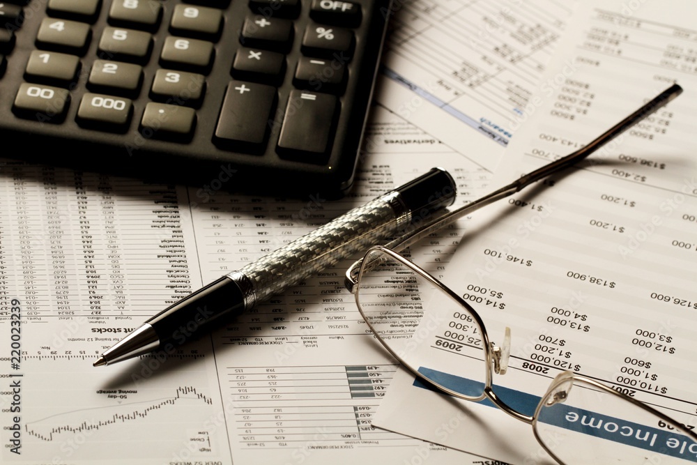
> Roughly how far is the equals key at x=308, y=125 from the silver woven pen barrel at x=344, y=237 in the actual scene? In cm, please. Round it. Just the number.
4
> Distance, the spot at x=435, y=160 to the eyeglasses temple arm at x=537, y=173? In cm, please. Round it. Just the number.
4
> How far does the camera sit from the equals key at x=308, y=125? In cm, please. Round it. Just the number.
35
